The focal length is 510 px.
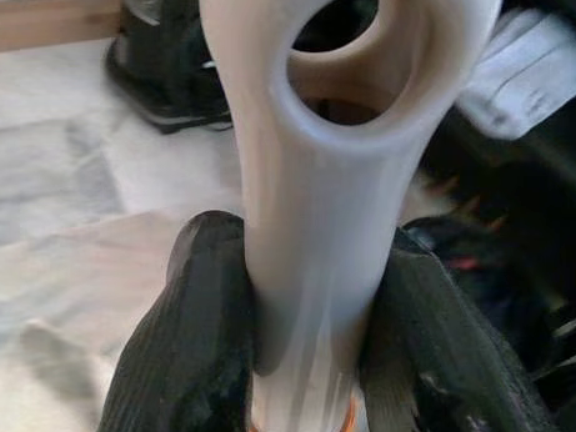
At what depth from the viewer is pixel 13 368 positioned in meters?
0.777

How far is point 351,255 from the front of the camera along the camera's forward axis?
6.8 cm

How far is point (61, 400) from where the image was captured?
2.529 ft

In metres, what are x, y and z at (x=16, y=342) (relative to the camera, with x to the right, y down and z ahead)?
(-0.433, 0.203, 0.801)

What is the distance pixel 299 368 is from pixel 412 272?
0.085 feet

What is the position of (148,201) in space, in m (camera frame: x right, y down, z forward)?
(-0.287, -0.030, 1.037)

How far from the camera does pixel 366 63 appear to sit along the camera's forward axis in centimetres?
6.5

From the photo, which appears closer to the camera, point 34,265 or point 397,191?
point 397,191

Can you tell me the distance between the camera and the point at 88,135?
1096mm

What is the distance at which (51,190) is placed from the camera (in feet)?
3.220

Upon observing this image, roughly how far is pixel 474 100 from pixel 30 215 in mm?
799

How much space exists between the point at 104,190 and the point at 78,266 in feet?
0.606

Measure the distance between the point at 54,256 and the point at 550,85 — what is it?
2.838ft

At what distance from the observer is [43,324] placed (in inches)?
32.64

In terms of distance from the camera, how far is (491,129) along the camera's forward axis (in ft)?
2.612

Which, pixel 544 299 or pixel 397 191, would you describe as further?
pixel 544 299

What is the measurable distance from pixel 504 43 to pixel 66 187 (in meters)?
0.824

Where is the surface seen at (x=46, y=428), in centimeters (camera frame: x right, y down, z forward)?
(-35.5, 31.4, 74.2)

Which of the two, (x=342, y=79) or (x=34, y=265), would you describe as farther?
(x=34, y=265)

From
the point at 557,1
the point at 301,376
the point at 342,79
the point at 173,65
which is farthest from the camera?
the point at 173,65

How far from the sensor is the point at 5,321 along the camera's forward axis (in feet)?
2.672

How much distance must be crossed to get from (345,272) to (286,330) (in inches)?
0.57

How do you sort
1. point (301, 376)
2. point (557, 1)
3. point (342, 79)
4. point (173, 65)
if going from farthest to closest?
point (173, 65)
point (557, 1)
point (301, 376)
point (342, 79)
